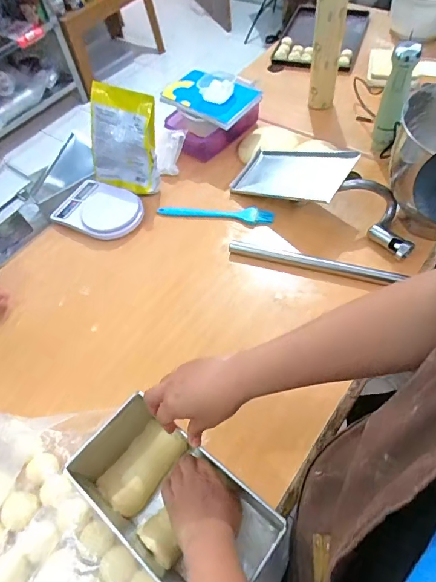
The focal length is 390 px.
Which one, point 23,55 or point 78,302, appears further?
point 23,55

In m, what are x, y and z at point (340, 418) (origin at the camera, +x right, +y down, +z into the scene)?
(0.184, 0.192, 0.572)

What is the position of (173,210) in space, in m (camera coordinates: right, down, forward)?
(-0.094, -0.173, 0.833)

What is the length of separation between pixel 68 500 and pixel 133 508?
0.300 ft

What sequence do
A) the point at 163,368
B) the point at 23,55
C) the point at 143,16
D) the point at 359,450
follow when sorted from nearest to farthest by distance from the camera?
the point at 359,450 < the point at 163,368 < the point at 23,55 < the point at 143,16

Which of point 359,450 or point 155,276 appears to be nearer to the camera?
point 359,450

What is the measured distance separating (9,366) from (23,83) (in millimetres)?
2044

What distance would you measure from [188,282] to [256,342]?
0.586ft

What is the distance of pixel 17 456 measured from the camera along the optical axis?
574 millimetres

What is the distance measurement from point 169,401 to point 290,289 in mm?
369

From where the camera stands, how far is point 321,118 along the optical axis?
945mm

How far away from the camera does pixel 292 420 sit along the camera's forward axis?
624 millimetres

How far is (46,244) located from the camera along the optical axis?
817mm

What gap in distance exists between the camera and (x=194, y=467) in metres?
0.49

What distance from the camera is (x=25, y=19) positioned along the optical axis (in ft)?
6.37

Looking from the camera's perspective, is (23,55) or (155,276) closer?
(155,276)

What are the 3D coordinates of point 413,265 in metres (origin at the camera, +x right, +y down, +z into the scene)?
(0.359, -0.046, 0.703)

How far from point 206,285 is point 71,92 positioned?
6.523ft

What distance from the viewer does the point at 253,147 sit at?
3.011 feet

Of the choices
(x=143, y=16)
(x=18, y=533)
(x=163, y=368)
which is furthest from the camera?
(x=143, y=16)

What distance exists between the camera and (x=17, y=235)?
3.818ft

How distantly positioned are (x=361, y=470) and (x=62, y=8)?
2.42 meters

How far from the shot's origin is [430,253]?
0.74 m
